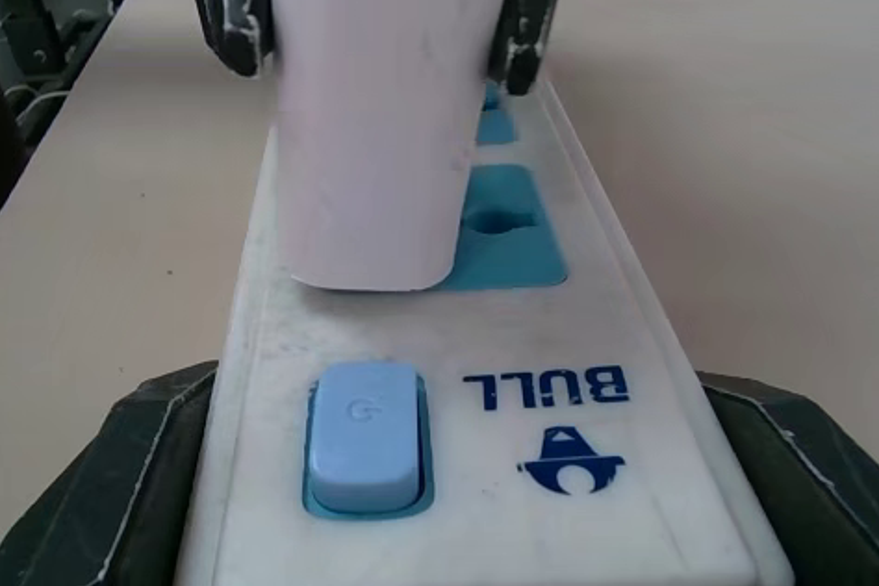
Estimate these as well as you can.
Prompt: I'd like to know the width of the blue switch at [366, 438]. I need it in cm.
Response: approx. 1.2 centimeters

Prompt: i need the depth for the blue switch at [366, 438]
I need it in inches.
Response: approx. 2.8 inches

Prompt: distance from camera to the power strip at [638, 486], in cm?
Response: approx. 7.1 centimeters

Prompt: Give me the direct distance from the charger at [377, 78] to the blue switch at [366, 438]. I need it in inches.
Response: approx. 1.4 inches

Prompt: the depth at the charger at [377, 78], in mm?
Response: approx. 74 millimeters

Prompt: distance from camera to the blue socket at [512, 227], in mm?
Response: approx. 106 millimeters

